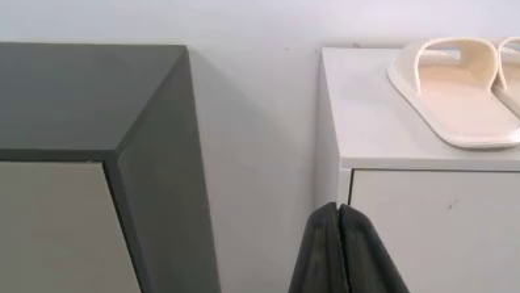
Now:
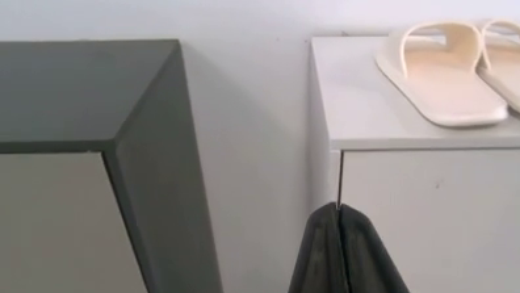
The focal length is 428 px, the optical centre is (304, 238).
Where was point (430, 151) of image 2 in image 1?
[443, 173]
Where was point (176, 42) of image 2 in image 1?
[183, 48]
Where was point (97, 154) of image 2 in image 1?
[98, 164]
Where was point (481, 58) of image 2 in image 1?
[497, 77]
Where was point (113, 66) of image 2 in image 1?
[118, 71]
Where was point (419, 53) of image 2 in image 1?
[433, 68]
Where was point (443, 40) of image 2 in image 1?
[457, 55]
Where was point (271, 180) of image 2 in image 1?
[275, 190]
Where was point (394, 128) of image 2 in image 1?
[407, 147]
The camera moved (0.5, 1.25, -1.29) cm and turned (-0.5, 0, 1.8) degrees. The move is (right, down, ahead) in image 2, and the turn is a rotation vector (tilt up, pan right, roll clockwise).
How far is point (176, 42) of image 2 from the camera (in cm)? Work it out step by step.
Match in image 1: (183, 48)
Lens distortion: small
With the camera's turn undone = (183, 48) rotated by (0.5, 0, -1.8) degrees = (177, 47)
Parallax in y = 47 − 42 = 5 px, too small to triangulate
Depth ≈ 53.5 cm
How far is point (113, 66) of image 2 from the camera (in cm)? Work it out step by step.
Match in image 1: (118, 71)
Lens distortion: small
With the camera's turn undone = (118, 71) rotated by (0.5, 0, -1.8) degrees = (112, 73)
Parallax in y = 73 − 66 = 7 px, too small to triangulate
Depth ≈ 46.9 cm
